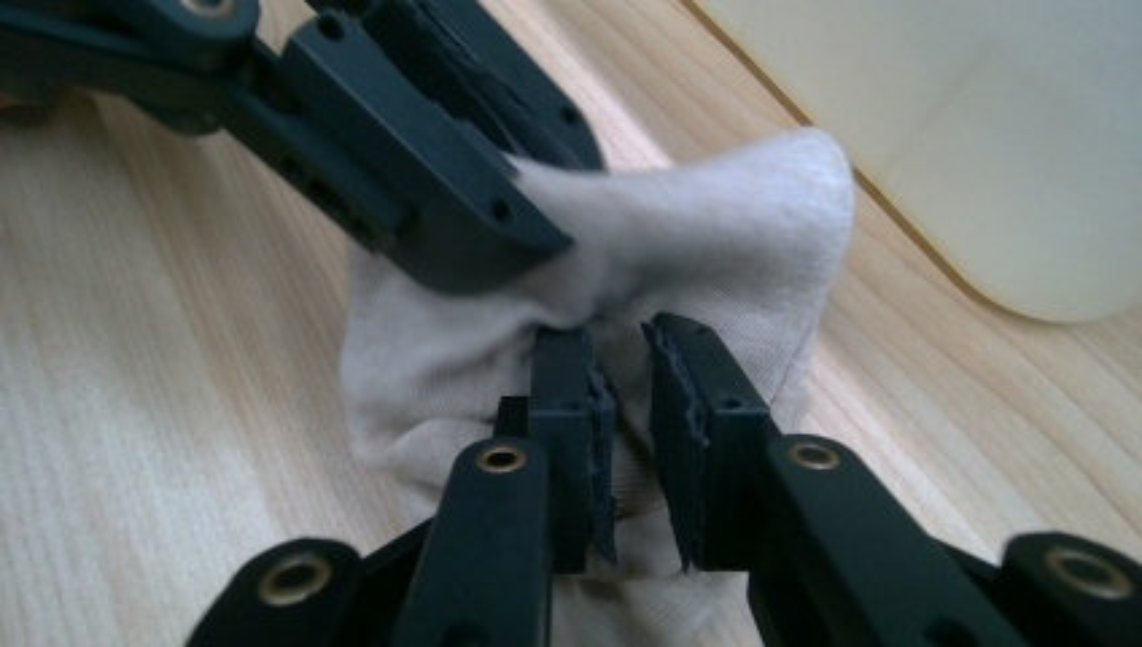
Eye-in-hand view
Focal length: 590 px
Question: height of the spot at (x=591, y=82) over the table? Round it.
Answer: 0in

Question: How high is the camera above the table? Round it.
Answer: 5in

